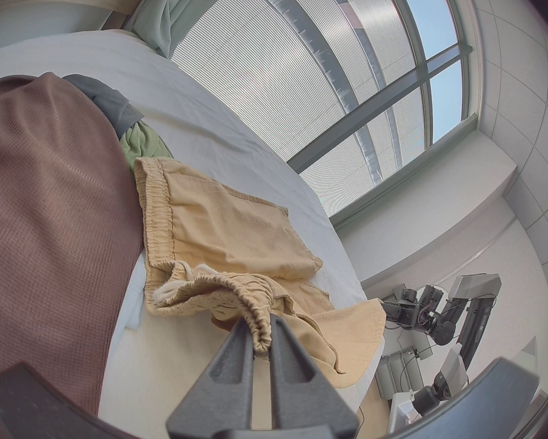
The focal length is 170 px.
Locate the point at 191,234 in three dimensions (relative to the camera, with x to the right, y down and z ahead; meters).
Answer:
(-0.093, 0.017, 0.181)

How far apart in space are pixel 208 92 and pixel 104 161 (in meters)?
0.93

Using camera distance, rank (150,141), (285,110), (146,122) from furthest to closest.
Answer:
(285,110) > (146,122) > (150,141)

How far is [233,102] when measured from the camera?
3.395 feet

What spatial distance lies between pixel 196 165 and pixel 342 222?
2.14 meters

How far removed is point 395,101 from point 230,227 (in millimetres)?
1795

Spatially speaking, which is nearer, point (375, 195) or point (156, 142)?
point (156, 142)

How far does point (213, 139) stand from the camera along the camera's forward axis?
454 millimetres

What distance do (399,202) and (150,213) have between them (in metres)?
2.41

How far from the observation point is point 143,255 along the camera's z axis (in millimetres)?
146

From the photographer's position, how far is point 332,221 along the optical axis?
7.190ft

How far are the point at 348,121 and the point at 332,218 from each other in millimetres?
1197

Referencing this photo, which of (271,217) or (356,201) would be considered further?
(356,201)

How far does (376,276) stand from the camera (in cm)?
193.9

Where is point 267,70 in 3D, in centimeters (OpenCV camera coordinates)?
(-2.4, -97.7, 93.1)

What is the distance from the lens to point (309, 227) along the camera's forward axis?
0.76 metres

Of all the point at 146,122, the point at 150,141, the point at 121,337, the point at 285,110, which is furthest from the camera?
the point at 285,110

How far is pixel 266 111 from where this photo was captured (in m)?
1.17

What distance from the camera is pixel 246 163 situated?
577mm

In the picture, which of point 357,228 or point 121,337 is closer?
point 121,337

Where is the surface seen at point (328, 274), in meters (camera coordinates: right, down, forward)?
(0.201, 0.198, 0.607)

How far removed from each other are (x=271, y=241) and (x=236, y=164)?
10.28 inches

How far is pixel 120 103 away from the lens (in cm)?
15.8
